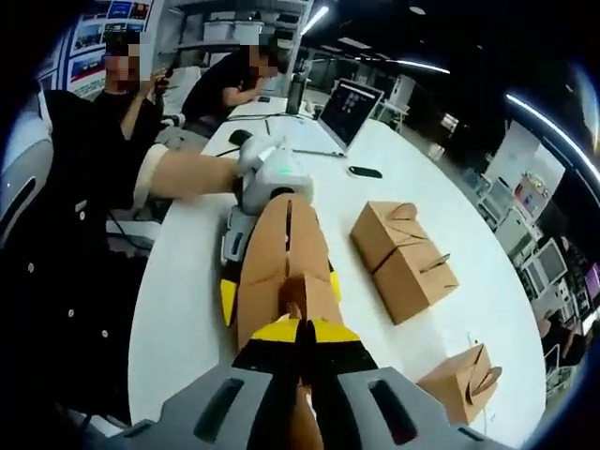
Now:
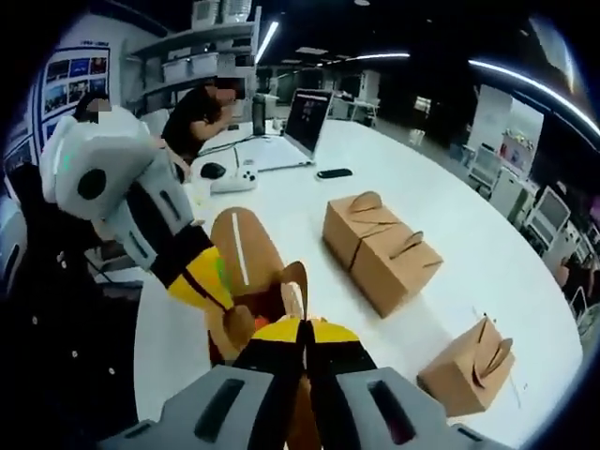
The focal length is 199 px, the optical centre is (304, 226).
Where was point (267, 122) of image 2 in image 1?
[302, 103]
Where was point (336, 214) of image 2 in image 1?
[374, 216]
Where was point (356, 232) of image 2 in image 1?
[393, 239]
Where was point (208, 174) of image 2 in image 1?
[236, 141]
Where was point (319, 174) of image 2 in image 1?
[350, 169]
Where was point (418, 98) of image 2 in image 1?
[446, 116]
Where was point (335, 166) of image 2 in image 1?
[366, 164]
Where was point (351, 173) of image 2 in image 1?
[381, 176]
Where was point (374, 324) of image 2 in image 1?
[387, 330]
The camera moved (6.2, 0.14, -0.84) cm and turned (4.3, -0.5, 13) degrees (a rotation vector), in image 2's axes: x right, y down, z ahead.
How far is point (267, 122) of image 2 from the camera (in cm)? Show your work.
Match in image 1: (302, 103)
Lens distortion: too large to triangulate
Depth ≈ 130.0 cm
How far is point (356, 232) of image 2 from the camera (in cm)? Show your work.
Match in image 1: (393, 239)
Lens distortion: too large to triangulate
Depth ≈ 27.5 cm
